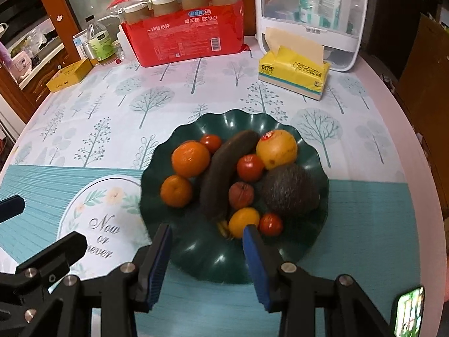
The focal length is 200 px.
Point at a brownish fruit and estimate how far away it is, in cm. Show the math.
Position in the image: (240, 195)
Endpoints: (228, 196), (254, 196)
Span in the image = 254 - 228 = 26 px
Physical span ≈ 2.9 cm
Depth = focal length × physical span / span in the image = 200 × 2.9 / 26 = 22.3 cm
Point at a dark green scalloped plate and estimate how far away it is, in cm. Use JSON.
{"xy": [207, 262], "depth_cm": 20.5}
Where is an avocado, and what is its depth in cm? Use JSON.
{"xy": [290, 189], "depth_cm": 19.1}
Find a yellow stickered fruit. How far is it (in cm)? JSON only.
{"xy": [276, 148], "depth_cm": 22.3}
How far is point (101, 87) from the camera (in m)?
0.46
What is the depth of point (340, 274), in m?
0.18
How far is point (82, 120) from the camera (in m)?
0.40
